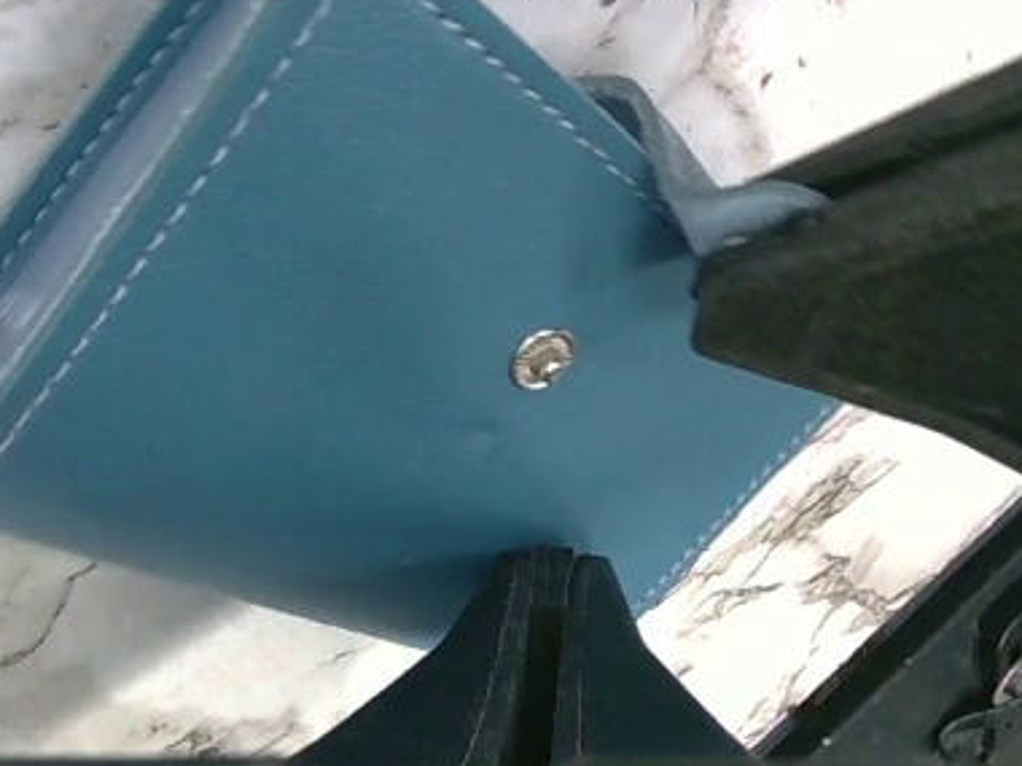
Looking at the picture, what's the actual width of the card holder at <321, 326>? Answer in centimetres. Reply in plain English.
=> The width of the card holder at <321, 326> is 6.7 centimetres.
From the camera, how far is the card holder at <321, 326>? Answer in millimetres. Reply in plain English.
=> Measured from the camera, the card holder at <321, 326> is 104 millimetres away.
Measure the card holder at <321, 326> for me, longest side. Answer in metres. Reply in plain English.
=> The longest visible dimension of the card holder at <321, 326> is 0.103 metres.
